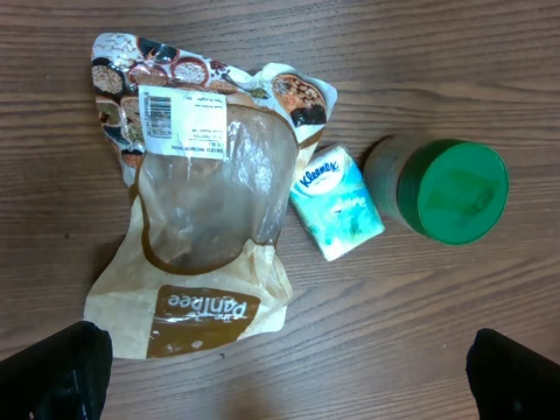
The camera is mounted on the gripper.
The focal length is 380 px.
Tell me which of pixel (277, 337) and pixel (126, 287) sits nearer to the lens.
pixel (126, 287)
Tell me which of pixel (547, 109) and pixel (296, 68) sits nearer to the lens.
pixel (296, 68)
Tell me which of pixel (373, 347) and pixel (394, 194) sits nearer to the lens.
pixel (394, 194)
